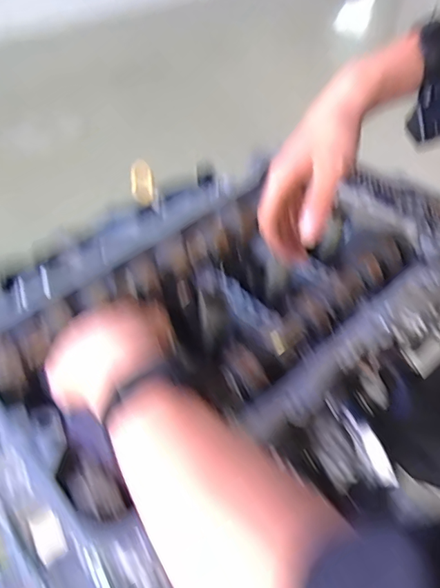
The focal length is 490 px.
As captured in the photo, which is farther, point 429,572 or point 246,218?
point 246,218

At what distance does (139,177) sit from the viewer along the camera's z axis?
0.659 metres

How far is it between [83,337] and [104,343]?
1.6 cm

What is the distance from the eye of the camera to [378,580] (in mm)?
138

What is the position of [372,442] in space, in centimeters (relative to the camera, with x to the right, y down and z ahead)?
(15.3, 14.7, 49.8)

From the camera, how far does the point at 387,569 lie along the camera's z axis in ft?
0.454

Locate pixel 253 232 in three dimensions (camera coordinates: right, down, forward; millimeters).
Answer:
(37, -69, 537)

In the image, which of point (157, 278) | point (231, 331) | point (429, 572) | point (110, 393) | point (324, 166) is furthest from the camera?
point (157, 278)

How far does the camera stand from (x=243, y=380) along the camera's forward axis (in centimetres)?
41.1

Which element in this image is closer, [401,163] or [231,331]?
[231,331]

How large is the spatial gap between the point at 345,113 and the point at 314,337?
0.194 metres

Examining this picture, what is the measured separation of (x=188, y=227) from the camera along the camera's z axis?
52.8cm

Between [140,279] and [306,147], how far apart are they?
0.196 m

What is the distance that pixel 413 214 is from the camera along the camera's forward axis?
482mm

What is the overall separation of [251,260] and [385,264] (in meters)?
0.146

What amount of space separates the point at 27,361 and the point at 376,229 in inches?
14.08

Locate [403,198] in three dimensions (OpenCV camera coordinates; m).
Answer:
(0.195, -0.102, 0.506)

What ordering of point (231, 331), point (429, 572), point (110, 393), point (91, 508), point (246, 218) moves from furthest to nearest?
point (246, 218) → point (231, 331) → point (91, 508) → point (110, 393) → point (429, 572)

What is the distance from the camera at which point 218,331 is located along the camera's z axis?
42.0 cm

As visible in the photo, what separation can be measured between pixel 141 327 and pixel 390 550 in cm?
28.0

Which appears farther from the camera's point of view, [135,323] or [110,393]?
[135,323]

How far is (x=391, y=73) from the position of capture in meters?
0.367

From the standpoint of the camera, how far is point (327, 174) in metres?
0.366
